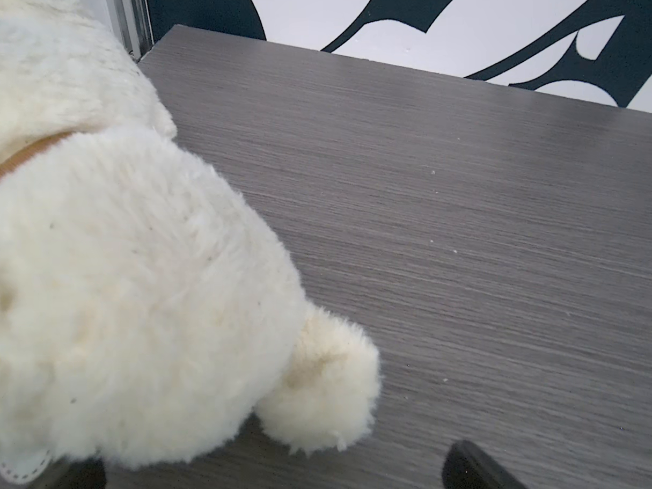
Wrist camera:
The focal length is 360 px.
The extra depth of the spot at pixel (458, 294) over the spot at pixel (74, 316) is 154 millimetres.
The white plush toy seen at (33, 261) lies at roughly 74 millimetres from the camera.
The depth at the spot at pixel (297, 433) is 147 millimetres.
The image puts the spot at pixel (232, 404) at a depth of 94 millimetres.
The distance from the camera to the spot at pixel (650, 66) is 418 millimetres.
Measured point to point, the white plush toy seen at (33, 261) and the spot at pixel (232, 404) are 60 millimetres apart.
